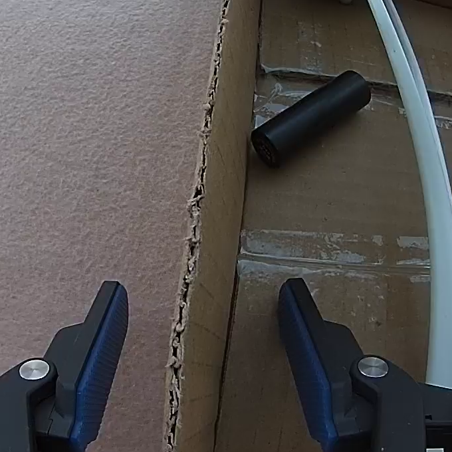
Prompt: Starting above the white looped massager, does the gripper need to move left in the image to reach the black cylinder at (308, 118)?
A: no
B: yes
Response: B

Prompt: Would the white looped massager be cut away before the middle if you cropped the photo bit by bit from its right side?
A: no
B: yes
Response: B

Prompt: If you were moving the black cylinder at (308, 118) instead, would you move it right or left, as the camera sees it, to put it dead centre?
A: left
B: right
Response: A

